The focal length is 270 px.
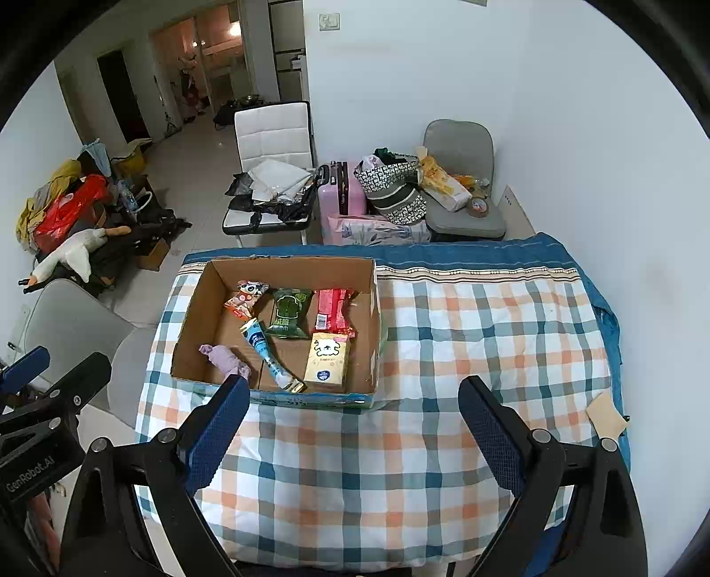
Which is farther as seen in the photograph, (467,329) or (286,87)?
(286,87)

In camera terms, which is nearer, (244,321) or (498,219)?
(244,321)

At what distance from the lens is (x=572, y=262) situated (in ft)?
1.87

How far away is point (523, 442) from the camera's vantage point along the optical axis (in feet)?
0.21

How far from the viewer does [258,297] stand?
1.699ft

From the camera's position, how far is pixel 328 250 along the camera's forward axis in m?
0.64

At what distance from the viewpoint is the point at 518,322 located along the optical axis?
19.90 inches

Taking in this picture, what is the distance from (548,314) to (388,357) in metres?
0.39

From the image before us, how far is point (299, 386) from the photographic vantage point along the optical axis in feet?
1.46

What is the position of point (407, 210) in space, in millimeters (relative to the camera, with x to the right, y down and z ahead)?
(245, -411, 1173)

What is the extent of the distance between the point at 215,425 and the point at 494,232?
1306 mm

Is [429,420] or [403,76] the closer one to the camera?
[429,420]

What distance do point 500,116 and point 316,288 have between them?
1.25 metres

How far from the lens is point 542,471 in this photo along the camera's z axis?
2.01 inches

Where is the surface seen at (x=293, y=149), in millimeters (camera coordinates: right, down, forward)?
(-294, -758, 1201)

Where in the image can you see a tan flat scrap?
(605, 412)

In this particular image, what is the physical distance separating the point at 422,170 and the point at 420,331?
0.95 meters

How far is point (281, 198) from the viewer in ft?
3.75
